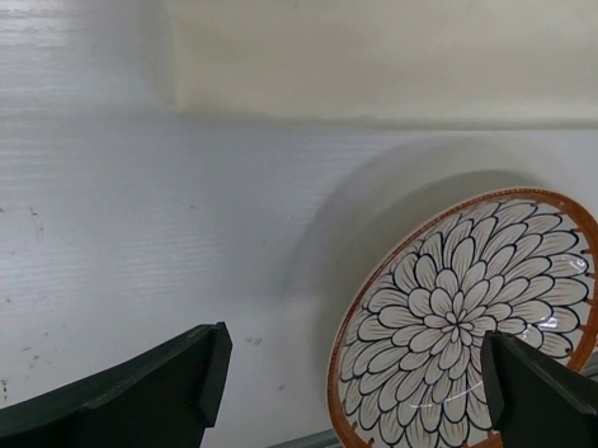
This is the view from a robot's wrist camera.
How far must you still advance to be level with the plate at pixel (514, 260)? Answer: 136 millimetres more.
Estimate how far the plate sits to the left or right of the gripper tips. Answer: It comes to 97 millimetres right.
how far the cloth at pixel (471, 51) from gripper fingers Answer: Estimated at 176 millimetres.
